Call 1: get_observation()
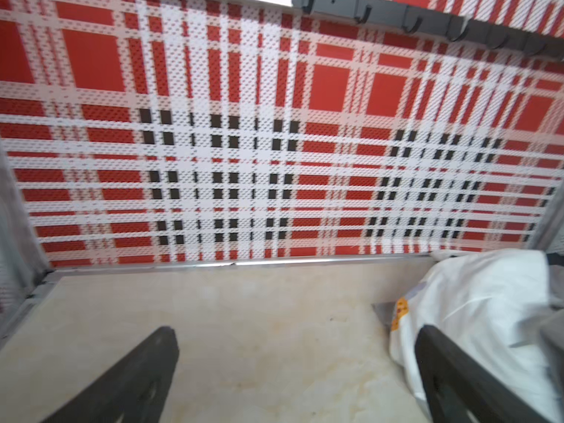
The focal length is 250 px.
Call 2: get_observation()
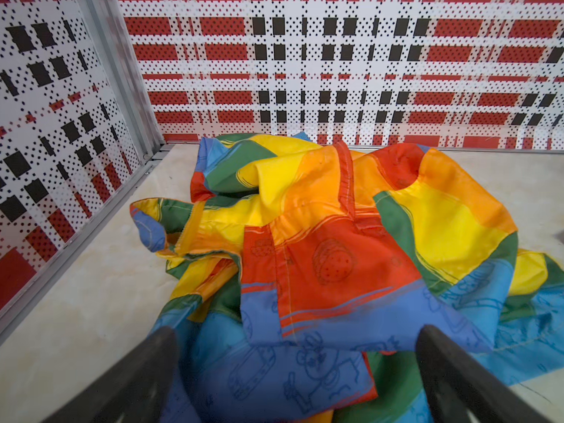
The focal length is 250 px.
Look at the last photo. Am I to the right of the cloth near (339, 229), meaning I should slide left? No.
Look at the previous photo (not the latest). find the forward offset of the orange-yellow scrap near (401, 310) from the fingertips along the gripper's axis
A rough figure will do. Roughly 215 mm ahead of the tips.
